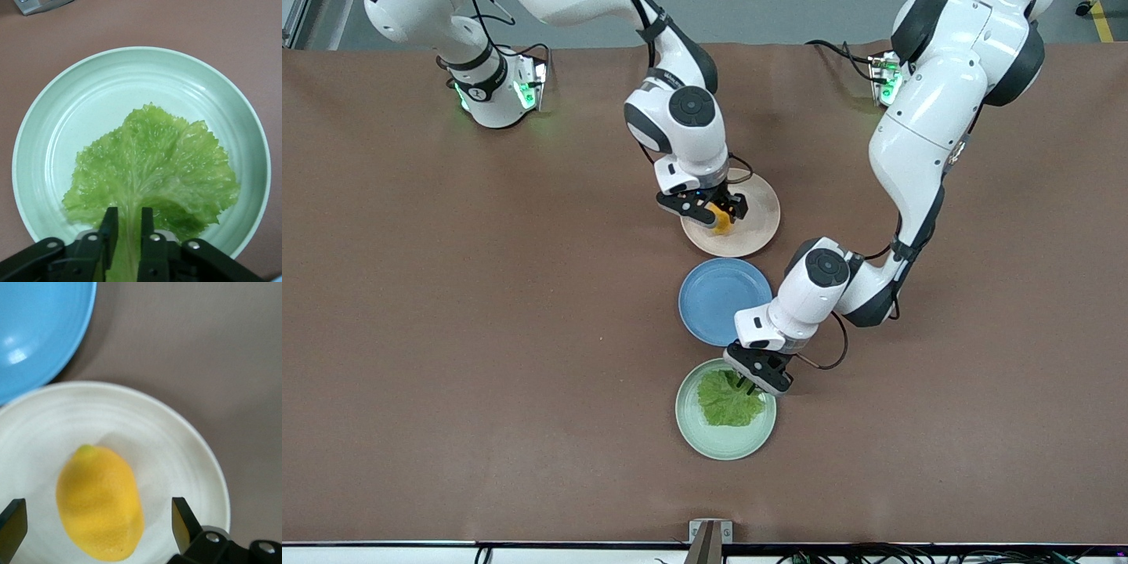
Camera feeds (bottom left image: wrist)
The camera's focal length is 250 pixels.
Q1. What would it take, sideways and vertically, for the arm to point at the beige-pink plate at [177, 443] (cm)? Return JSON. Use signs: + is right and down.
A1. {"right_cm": 5.9, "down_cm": -3.3}

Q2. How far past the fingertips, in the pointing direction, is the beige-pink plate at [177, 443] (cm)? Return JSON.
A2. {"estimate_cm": 2.8}

